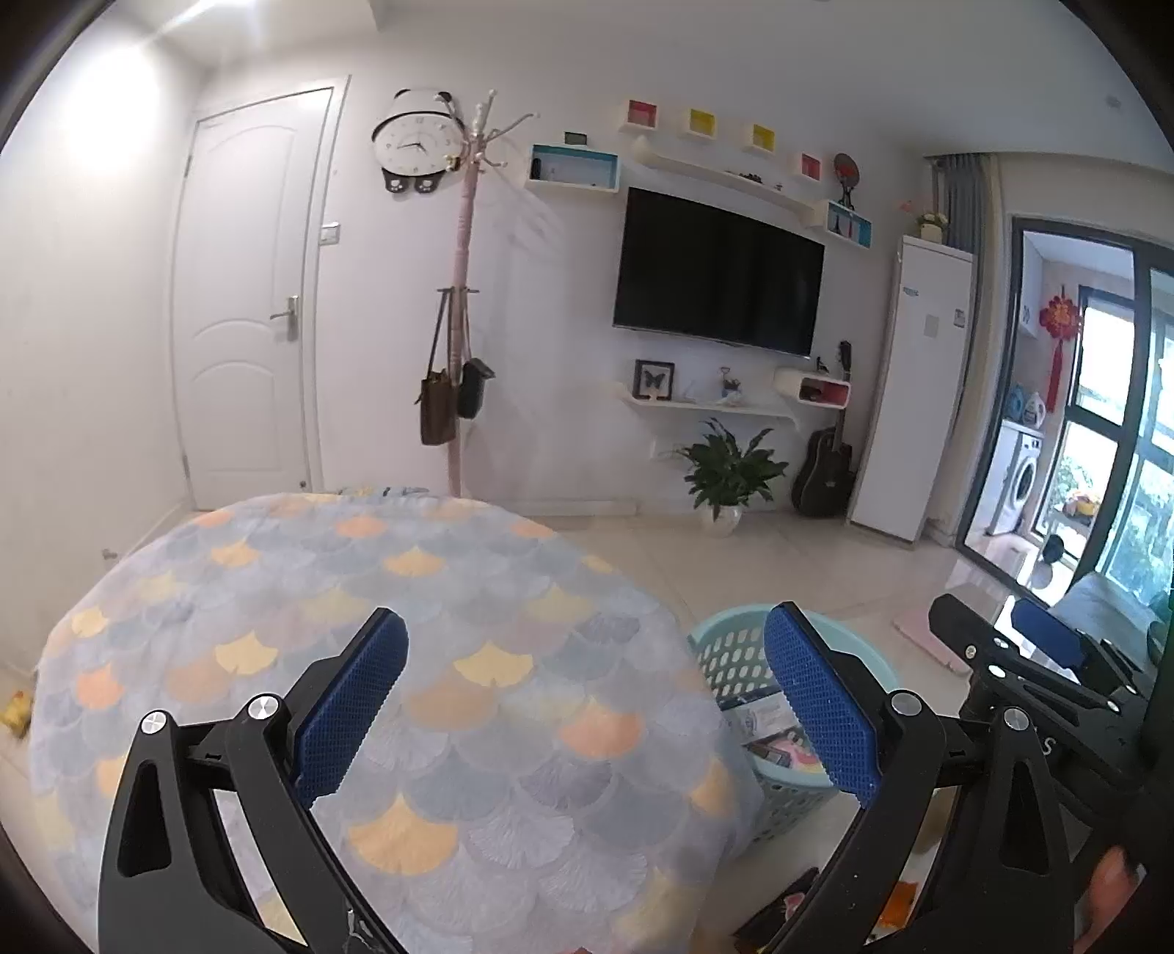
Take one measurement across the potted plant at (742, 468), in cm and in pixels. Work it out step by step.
Real span: about 40.6 cm
Opposite edges: (689, 488), (772, 457)
Span in the image = sqrt((772 - 689)^2 + (488 - 457)^2) = 89 px
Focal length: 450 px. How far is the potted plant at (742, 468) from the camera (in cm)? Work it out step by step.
Depth = focal length * real span / span in the image = 450 * 40.6 / 89 = 205.3 cm
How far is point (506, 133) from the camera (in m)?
1.448
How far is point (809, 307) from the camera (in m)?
1.967
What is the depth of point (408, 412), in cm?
184.1
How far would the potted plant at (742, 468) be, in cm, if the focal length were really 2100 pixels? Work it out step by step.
Depth = focal length * real span / span in the image = 2100 * 40.6 / 89 = 958.0 cm
